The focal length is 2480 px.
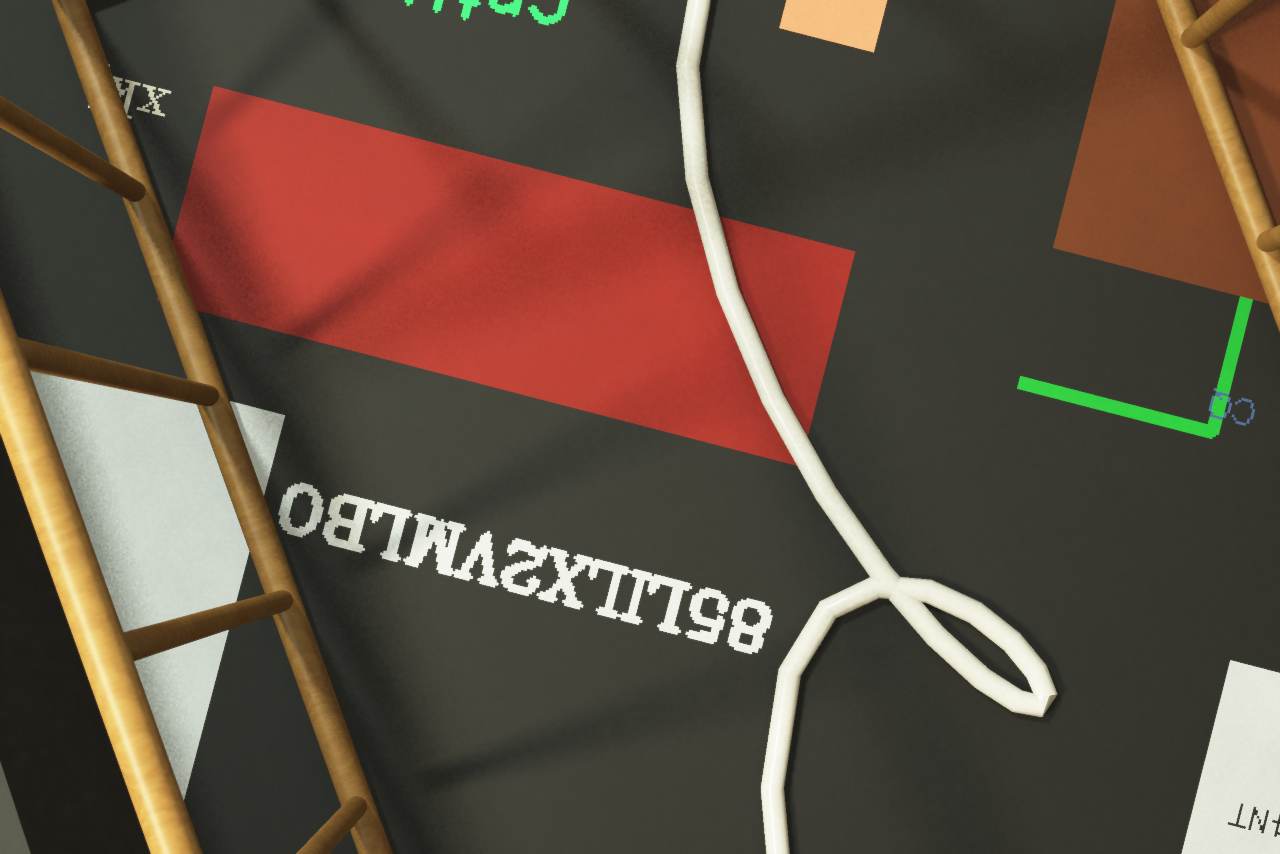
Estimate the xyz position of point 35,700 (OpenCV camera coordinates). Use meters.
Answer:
(-0.117, 0.053, 0.481)

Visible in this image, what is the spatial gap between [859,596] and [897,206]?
90 mm

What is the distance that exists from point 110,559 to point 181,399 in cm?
6.2

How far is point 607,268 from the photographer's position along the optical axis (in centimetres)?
56.8

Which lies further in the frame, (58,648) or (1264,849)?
(1264,849)

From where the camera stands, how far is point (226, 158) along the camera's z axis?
569 millimetres

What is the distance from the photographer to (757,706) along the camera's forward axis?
0.565 m

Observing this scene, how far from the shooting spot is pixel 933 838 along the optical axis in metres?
0.565

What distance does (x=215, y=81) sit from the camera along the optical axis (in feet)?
1.868

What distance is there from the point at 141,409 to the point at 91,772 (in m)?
0.097

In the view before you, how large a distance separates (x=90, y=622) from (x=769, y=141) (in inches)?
9.70

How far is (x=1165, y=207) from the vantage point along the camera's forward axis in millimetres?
568

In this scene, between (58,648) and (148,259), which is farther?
(148,259)

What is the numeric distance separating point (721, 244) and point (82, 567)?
0.226 m

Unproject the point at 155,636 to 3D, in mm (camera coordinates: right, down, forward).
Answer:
(-78, 34, 402)

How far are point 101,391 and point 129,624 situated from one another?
0.054 metres

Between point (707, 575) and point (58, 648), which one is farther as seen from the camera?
point (707, 575)

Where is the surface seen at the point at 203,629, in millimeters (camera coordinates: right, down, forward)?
(-78, 36, 445)

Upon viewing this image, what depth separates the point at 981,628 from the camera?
1.842 ft

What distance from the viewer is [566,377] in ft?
1.862

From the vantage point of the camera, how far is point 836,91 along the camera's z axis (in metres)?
0.569
